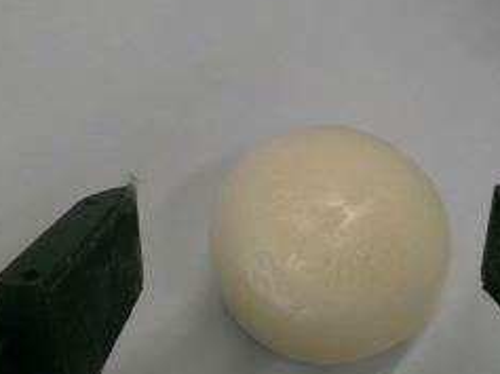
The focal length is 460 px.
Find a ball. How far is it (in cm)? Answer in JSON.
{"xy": [330, 244], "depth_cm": 11.5}
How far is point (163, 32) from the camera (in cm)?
20.2
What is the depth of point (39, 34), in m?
0.197
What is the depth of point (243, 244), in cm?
11.6
